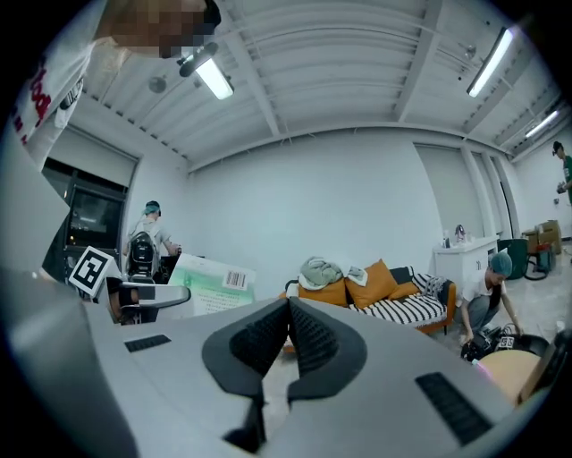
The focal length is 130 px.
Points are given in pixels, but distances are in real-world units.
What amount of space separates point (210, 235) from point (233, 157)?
4.774 feet

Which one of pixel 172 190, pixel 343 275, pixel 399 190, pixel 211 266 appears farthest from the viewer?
pixel 172 190

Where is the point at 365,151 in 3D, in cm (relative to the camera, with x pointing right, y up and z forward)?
(115.5, 117.6, 167.6)

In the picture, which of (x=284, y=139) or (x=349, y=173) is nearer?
(x=349, y=173)

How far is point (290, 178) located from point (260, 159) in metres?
0.670

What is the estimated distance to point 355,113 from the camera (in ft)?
5.065

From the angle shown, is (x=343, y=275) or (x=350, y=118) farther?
(x=350, y=118)

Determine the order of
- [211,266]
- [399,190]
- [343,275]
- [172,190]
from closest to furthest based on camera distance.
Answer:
[211,266] < [343,275] < [399,190] < [172,190]

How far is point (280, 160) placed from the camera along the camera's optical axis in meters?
1.969

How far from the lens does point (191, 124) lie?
147.8 cm

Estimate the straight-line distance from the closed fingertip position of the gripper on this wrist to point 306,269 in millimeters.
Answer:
1397

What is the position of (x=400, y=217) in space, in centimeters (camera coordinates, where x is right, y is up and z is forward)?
(146.6, 17.1, 145.8)

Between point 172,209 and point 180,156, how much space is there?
107.2 cm

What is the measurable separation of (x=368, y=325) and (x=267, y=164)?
227.5 centimetres

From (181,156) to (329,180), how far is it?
2.762 metres

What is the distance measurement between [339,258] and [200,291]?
5.248 feet

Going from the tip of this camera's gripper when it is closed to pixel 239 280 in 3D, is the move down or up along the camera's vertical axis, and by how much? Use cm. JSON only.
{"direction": "down", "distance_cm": 3.8}

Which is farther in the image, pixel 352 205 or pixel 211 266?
pixel 352 205

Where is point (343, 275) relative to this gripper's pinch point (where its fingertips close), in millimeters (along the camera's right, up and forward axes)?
(600, -427, 1240)

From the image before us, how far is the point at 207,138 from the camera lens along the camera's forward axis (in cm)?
182.1

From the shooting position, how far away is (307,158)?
1.870m

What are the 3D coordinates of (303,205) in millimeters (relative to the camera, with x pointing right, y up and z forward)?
(206, 343, 1783)

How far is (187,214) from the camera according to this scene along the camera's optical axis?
2.283 m

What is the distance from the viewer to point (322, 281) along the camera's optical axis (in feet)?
4.406

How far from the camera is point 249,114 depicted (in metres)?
1.545

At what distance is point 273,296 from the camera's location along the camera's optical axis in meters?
1.703

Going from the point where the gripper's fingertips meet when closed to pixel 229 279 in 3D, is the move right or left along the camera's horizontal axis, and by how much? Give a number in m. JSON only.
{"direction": "left", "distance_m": 0.100}
